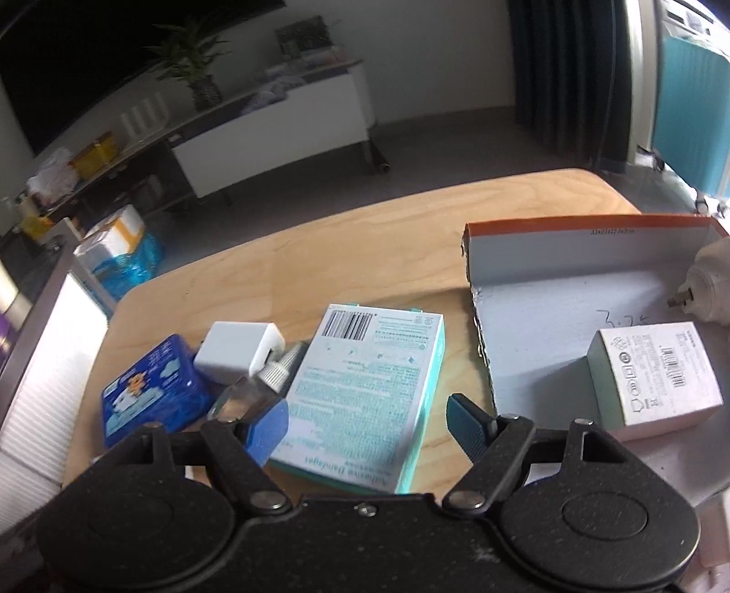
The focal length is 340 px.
Question: If I'm looking through this camera, how far away is the spot at pixel (x=104, y=344)?
Answer: 273 mm

Question: So how far is the spot at pixel (x=104, y=344) from the spot at pixel (x=367, y=148)?
Answer: 994 mm

Question: Estimate the distance between the camera and the spot at pixel (x=527, y=120).
Answer: 1062 mm

Question: In terms of depth, which comes first from the camera: the spot at pixel (x=410, y=70) or the spot at pixel (x=449, y=239)?
Answer: the spot at pixel (x=449, y=239)

Question: Is the spot at pixel (x=367, y=148) less than 400 mm from the camera?
Answer: nope

Question: the depth at the spot at pixel (x=317, y=213)?
Answer: 997 mm

Question: How far is the spot at pixel (x=340, y=205) from me, looking through this camera?
Answer: 1005 mm

